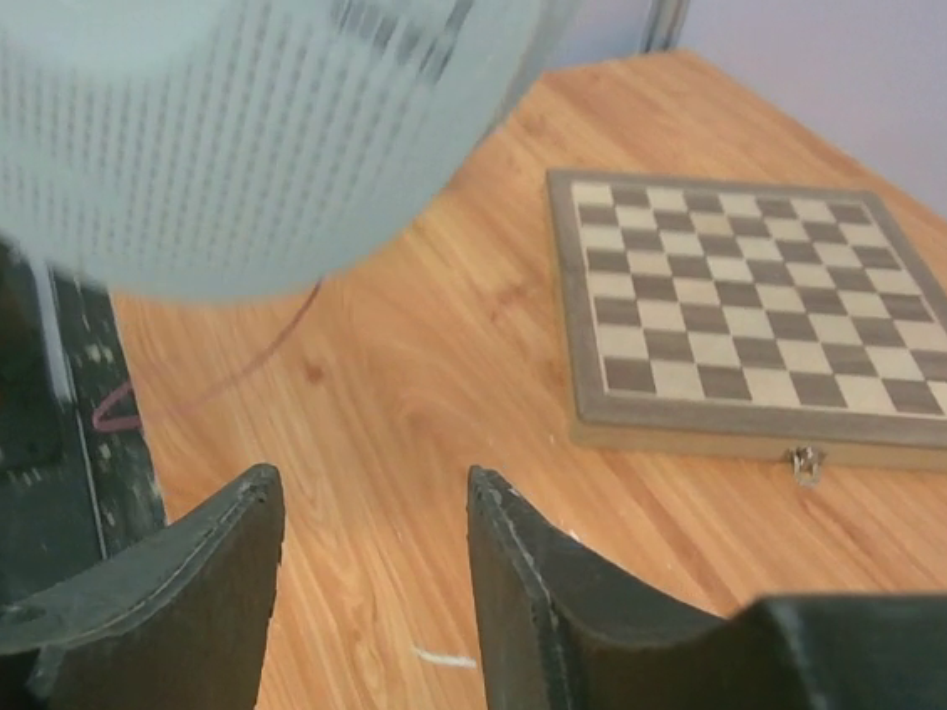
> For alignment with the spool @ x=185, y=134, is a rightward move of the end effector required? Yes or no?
No
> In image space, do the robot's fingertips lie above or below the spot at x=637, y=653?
Above
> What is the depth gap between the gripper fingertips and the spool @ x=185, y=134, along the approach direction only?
~6.1 cm
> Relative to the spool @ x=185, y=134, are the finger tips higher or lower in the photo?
Lower
